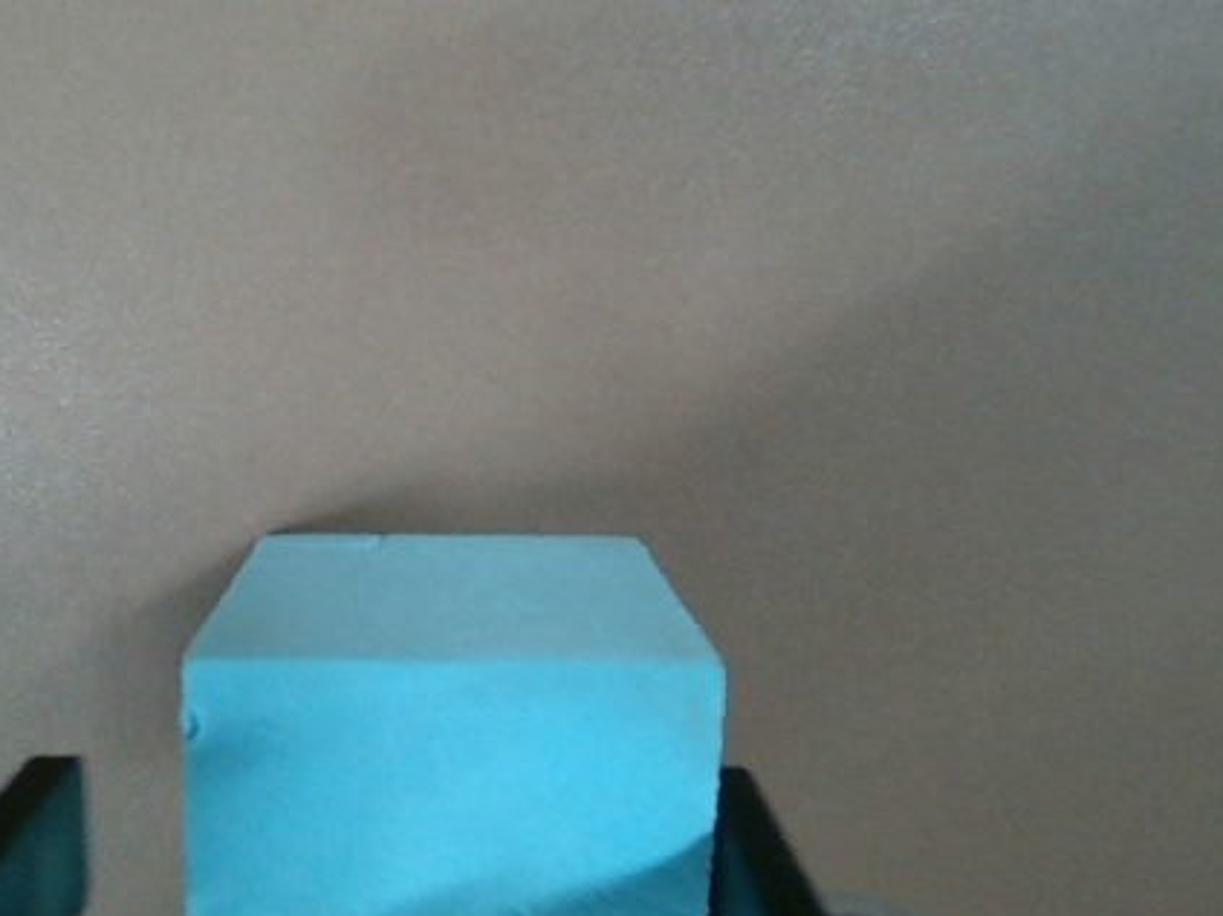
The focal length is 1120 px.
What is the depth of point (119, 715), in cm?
18.4
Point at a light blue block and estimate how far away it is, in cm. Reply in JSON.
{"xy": [455, 738], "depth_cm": 12.4}
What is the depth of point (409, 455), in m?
0.179
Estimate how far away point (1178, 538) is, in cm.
18.4
